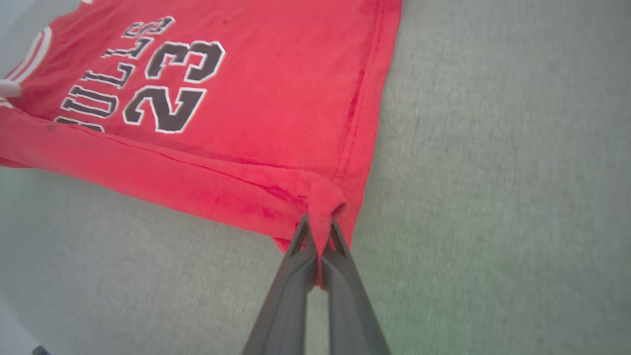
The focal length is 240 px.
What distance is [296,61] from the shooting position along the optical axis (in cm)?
18.6

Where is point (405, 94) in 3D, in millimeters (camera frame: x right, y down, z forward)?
(64, -57, 167)

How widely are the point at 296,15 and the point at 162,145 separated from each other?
0.152 metres

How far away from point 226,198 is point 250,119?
0.202 feet

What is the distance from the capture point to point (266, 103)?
18.2cm

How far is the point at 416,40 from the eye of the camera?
18.1 centimetres

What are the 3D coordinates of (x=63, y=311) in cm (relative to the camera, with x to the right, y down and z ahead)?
(-21.2, 11.4, 19.6)

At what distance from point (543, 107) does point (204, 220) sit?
0.780 feet

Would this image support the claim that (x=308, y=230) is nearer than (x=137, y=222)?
Yes

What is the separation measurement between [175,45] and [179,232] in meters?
0.172

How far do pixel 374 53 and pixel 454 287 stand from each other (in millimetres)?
157

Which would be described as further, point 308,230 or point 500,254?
point 500,254

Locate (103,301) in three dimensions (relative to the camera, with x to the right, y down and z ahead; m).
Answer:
(-0.165, 0.098, 0.186)

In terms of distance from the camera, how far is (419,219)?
0.469 ft

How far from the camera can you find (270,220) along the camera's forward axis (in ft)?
0.487

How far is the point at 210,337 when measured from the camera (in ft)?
0.520

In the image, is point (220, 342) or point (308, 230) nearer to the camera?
point (308, 230)

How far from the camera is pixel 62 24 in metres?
0.273

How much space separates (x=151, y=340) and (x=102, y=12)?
35.1 cm

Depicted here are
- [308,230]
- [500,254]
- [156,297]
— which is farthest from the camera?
[156,297]

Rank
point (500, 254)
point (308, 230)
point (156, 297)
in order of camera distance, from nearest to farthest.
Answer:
point (308, 230)
point (500, 254)
point (156, 297)

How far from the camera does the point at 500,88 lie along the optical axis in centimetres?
15.6

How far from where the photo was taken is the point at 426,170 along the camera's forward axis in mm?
149
